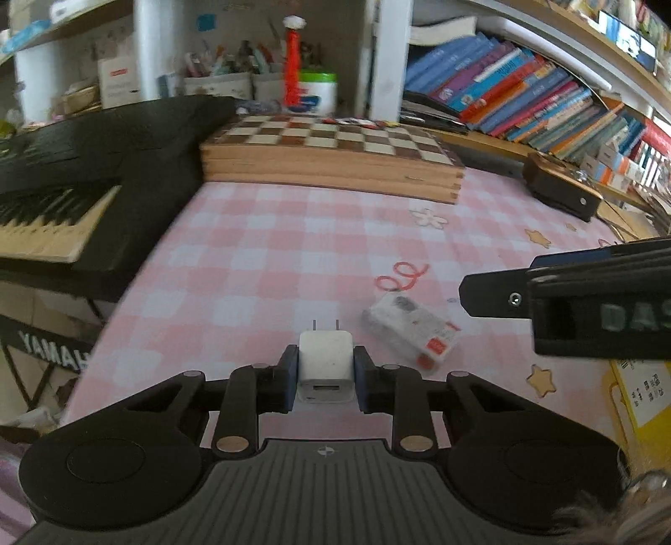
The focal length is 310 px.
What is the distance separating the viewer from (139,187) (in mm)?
264

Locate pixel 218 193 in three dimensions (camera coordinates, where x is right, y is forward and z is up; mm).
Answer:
(-111, 310, 91)

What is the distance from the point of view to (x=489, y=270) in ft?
0.82

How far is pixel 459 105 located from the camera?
0.44 m

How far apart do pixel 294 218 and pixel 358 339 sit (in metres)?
0.14

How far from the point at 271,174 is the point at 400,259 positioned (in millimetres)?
169

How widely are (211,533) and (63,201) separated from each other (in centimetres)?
39.1

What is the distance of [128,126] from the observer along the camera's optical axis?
13.84 inches

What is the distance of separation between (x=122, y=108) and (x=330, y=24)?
0.45m

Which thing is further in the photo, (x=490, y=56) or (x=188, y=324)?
(x=490, y=56)

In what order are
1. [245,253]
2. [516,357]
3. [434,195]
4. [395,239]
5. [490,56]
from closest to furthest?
[516,357] < [245,253] < [395,239] < [434,195] < [490,56]

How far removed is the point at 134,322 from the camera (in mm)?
183

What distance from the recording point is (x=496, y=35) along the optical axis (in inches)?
13.91

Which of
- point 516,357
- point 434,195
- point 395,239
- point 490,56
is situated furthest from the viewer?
point 490,56

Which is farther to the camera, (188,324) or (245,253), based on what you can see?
(245,253)

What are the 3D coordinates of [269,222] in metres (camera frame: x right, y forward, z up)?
(-0.048, 0.273, 0.050)

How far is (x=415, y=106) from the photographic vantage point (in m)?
0.42

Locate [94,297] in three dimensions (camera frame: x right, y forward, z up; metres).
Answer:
(-0.199, 0.219, -0.016)

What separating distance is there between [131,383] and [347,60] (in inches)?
25.88

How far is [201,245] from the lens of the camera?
0.24 metres

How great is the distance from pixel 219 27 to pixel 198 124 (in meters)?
0.42

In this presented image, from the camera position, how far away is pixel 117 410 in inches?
2.51

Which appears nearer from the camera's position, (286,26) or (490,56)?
(286,26)
